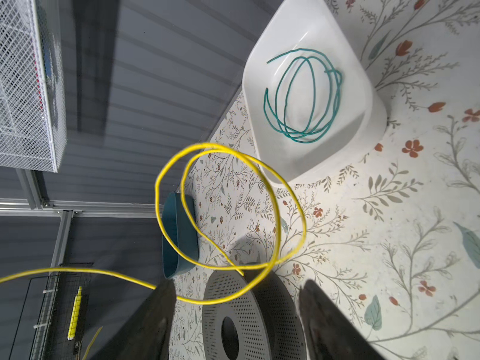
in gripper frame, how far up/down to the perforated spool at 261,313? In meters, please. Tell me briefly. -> Move 0.185 m down.
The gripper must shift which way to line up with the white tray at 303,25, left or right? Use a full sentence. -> The white tray at 303,25 is positioned to the gripper's right.
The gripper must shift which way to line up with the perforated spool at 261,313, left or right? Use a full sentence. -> The perforated spool at 261,313 is positioned to the gripper's right.
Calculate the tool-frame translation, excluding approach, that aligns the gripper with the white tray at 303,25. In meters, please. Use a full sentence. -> It's 0.106 m right and 0.141 m up in the gripper's frame.
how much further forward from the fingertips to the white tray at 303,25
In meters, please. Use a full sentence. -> Counting only the direction the gripper points, the white tray at 303,25 is ahead of the jaw tips by 0.314 m.
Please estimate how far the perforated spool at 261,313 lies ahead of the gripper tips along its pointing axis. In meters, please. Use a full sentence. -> The axial distance from the jaws to the perforated spool at 261,313 is 0.100 m.
